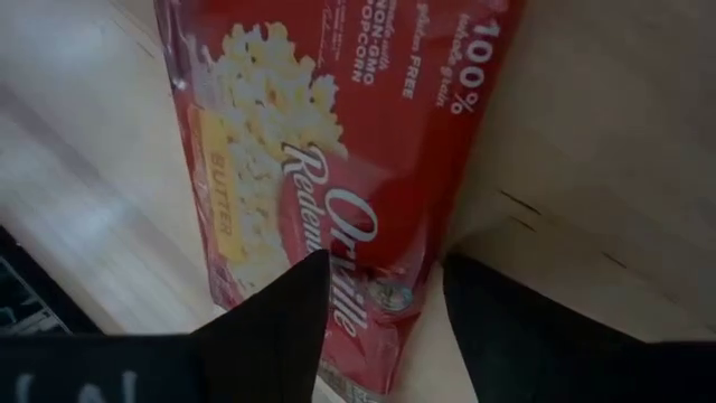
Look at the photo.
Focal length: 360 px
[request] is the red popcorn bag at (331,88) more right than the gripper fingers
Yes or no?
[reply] no
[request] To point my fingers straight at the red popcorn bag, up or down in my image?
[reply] up
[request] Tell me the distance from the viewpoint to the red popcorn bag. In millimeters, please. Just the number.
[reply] 85
